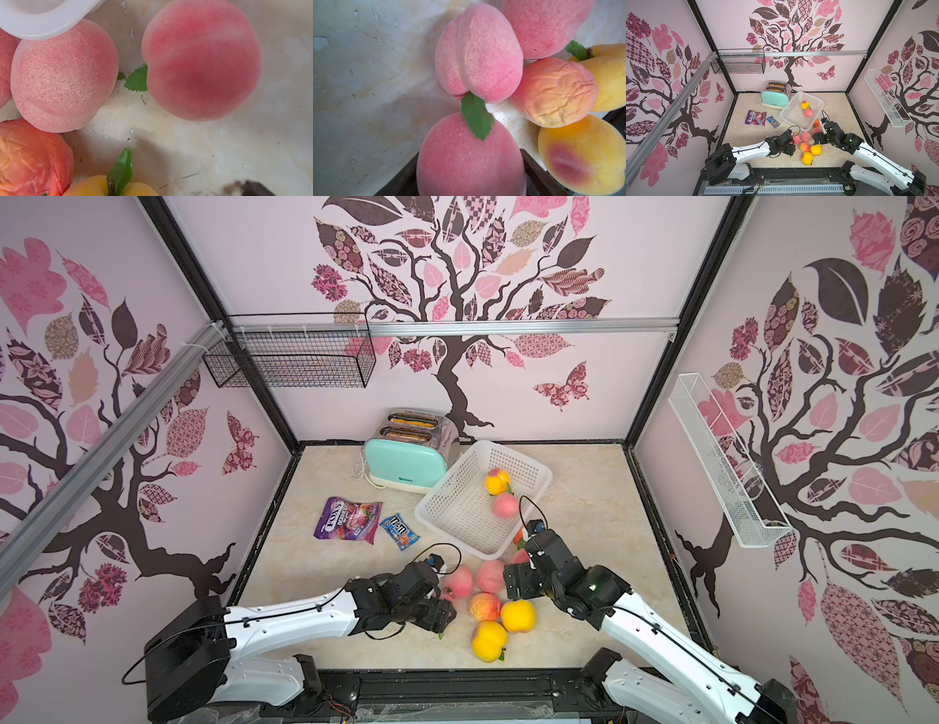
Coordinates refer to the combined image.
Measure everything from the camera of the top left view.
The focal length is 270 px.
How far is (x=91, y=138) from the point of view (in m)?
0.245

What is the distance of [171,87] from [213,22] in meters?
0.046

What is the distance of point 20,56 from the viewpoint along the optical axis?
0.170 metres

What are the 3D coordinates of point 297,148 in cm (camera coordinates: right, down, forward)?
(10.7, 3.3, 24.0)

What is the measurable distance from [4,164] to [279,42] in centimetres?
23.0

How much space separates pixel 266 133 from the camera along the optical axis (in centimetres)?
24.1

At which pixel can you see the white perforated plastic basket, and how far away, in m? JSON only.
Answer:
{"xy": [36, 27], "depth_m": 0.140}

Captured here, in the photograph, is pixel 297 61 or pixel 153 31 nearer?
pixel 153 31

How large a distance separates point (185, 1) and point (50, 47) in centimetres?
9.4

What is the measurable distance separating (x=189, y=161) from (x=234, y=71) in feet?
0.324

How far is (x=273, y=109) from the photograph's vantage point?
241mm

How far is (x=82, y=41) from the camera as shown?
17.2 cm

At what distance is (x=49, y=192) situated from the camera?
0.653ft

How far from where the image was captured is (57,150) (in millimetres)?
203

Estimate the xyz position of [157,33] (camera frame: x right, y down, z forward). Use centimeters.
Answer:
(0.0, -4.1, 18.0)

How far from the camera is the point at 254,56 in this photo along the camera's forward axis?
177 mm
